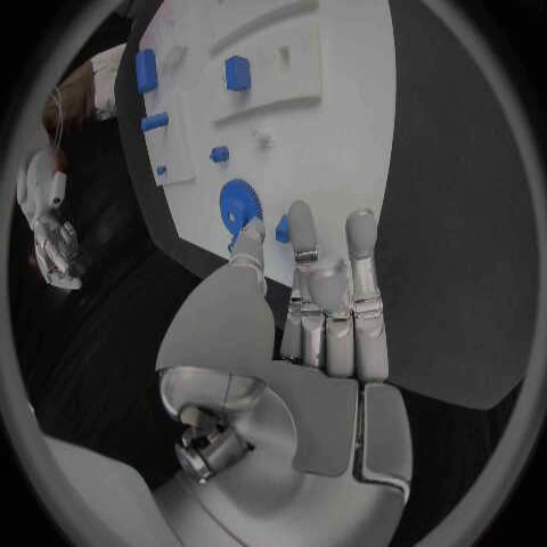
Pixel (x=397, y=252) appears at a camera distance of 4.7 in.
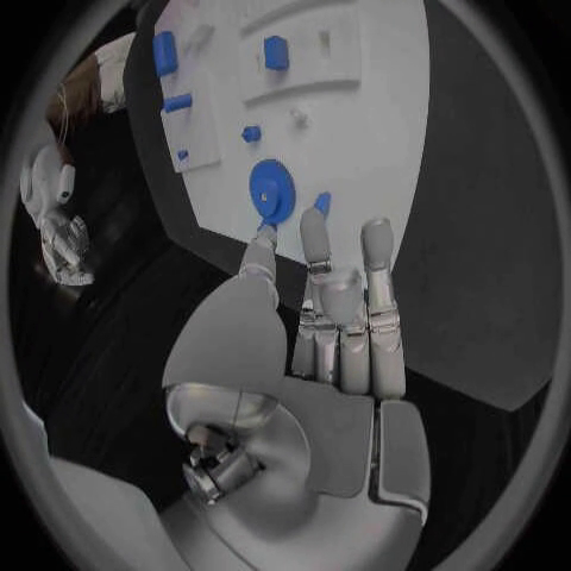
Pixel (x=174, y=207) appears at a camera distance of 15.1 in.
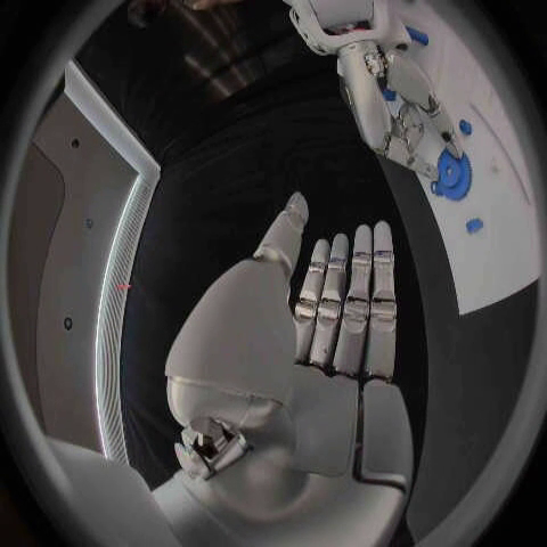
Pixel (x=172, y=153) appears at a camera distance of 46.6 in.
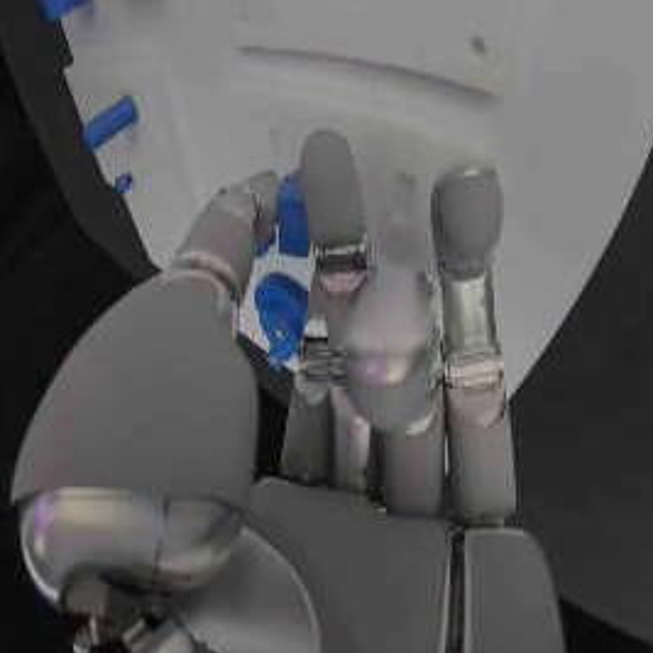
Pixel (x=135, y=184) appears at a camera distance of 9.7 in.
